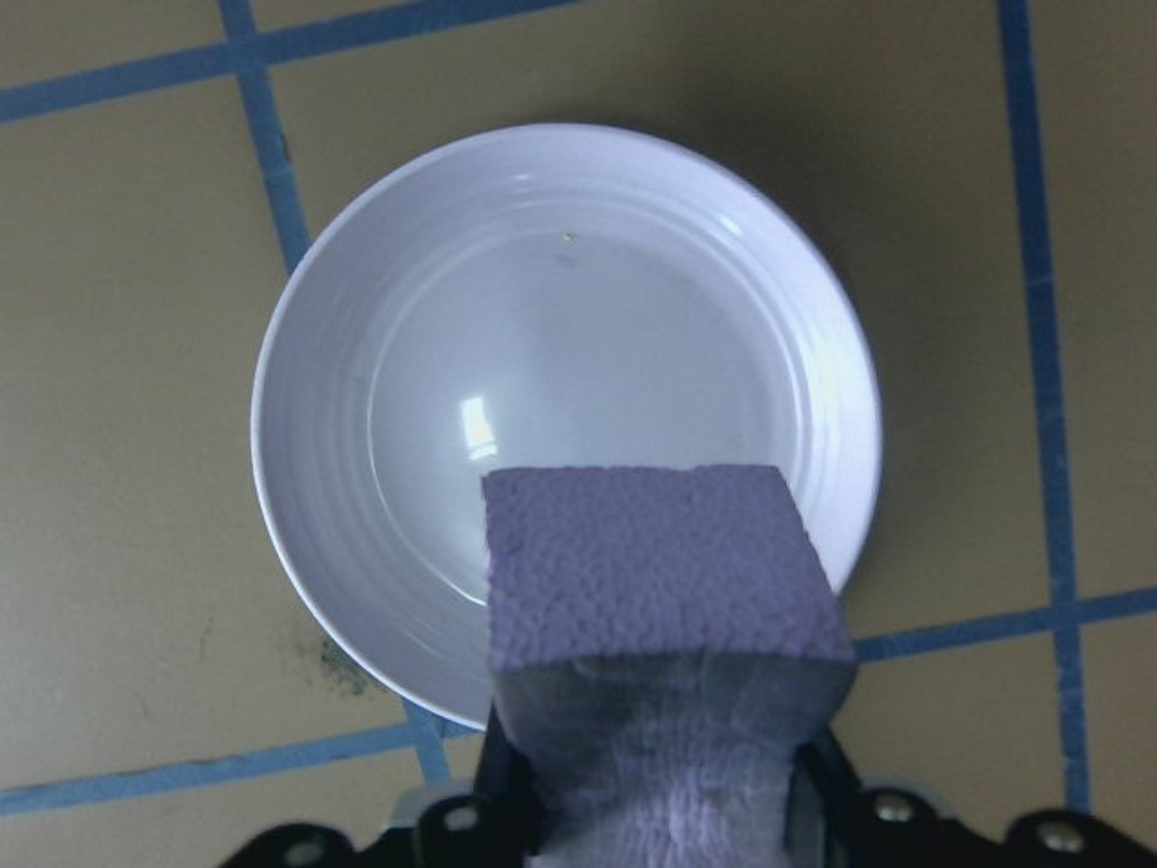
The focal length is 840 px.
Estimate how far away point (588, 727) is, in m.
0.129
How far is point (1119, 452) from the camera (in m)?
0.293
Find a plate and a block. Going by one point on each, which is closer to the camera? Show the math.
Plate: at (364, 362), depth ≈ 27.3 cm
Block: at (662, 613), depth ≈ 12.9 cm
Depths: 12.9 < 27.3
Closer: block
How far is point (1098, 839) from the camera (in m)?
0.101
